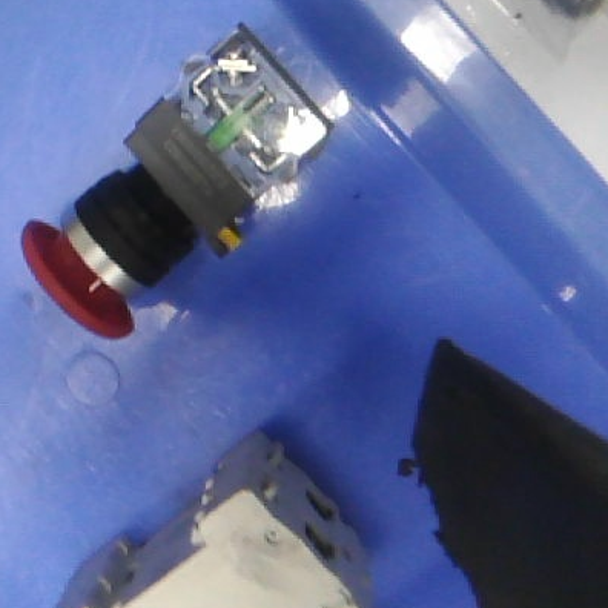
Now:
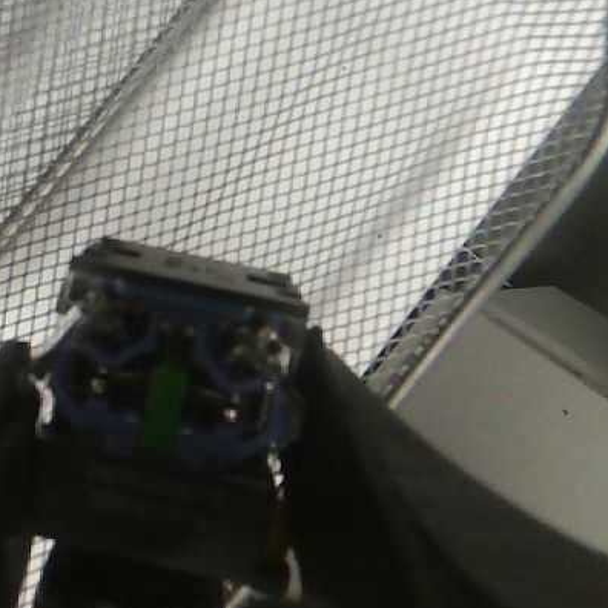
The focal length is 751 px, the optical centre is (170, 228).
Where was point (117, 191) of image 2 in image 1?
out of view
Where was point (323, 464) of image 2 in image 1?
on the gripper
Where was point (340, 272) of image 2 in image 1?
out of view
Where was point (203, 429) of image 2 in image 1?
moved
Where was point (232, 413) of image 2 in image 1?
moved
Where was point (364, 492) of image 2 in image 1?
on the gripper
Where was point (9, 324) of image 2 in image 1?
out of view
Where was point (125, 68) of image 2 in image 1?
out of view
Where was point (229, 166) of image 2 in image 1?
out of view
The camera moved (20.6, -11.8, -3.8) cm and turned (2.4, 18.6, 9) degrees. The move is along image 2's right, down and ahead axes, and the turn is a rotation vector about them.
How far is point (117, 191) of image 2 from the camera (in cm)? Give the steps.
Same point in image 1: out of view, so can't triangulate
Depth by eye ~ 26.1 cm
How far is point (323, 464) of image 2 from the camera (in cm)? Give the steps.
Same point in image 1: it moves with the camera, so can't triangulate
Depth by eye ~ 9.8 cm
